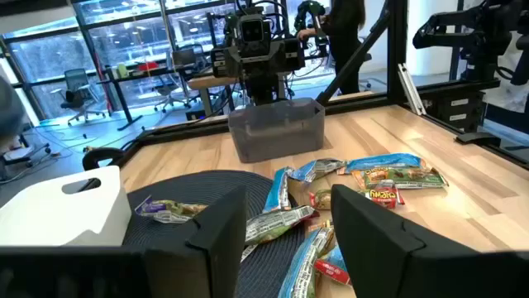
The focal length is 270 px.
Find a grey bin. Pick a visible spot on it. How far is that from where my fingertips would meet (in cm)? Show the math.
Where the fingertips would meet: pixel (291, 198), depth ≈ 11.0 cm
Grey bin: pixel (276, 129), depth ≈ 53.4 cm
Ahead = object depth − fingertip depth = 53.4 − 11.0 = 42.4 cm
Right of the fingertips ≈ 1.0 cm
Down from the fingertips ≈ -6.3 cm
Straight-line distance = √(ahead² + right² + down²) = √(42.4² + 1.0² + (-6.3)²) = 42.9 cm
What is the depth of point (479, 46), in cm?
64.5
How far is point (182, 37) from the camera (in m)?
4.001
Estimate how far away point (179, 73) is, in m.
3.780
